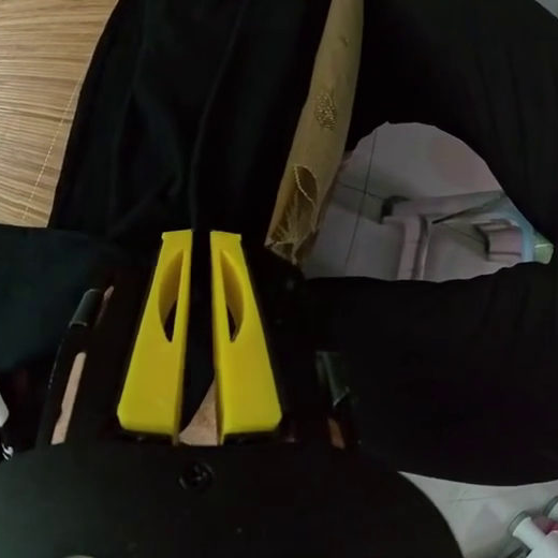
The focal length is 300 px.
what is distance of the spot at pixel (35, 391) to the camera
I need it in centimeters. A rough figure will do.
Approximately 20 cm
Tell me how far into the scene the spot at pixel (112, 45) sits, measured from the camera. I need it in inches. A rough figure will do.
Approximately 8 in
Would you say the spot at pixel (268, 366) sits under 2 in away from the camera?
Nope
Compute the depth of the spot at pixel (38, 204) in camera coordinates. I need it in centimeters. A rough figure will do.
Approximately 20 cm
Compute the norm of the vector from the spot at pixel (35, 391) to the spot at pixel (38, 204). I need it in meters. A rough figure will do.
Approximately 0.17 m
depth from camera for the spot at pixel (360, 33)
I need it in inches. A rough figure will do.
Approximately 12 in
